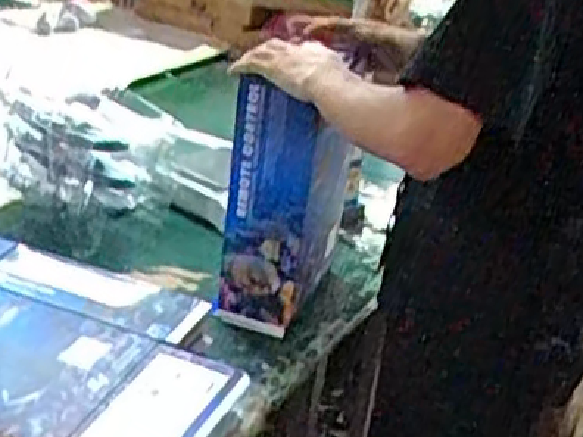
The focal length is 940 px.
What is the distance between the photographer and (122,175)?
58.38 inches

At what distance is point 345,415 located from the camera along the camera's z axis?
197.4 centimetres

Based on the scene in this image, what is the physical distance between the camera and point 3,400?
3.283 feet

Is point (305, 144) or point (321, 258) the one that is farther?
point (321, 258)

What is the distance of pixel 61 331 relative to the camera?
1130 mm

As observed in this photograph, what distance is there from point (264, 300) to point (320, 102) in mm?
339

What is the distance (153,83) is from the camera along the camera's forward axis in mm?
2315

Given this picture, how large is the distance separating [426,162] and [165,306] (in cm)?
44.4

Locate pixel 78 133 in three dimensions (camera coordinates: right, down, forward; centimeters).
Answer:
(-32.3, -12.9, 142.4)

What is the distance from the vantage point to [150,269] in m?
1.47

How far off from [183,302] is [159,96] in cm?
122.4

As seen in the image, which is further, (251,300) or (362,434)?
(362,434)

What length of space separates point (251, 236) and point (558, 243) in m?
0.47

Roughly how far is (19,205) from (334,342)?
0.59 metres

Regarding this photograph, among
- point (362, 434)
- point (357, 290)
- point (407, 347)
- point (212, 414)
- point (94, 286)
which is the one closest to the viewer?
point (212, 414)

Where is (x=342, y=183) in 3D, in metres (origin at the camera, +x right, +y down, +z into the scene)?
(0.084, -0.059, 1.569)

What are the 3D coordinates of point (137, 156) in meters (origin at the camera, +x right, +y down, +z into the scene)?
(-0.251, -0.101, 1.533)

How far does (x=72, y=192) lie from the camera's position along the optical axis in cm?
145.4

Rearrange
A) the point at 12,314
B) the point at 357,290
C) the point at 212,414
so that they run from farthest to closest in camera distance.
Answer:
the point at 357,290
the point at 12,314
the point at 212,414

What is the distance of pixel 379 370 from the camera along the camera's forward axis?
5.861 ft

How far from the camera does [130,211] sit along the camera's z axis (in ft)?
4.92

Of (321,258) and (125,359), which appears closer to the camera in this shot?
(125,359)

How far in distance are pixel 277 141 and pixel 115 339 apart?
12.90 inches
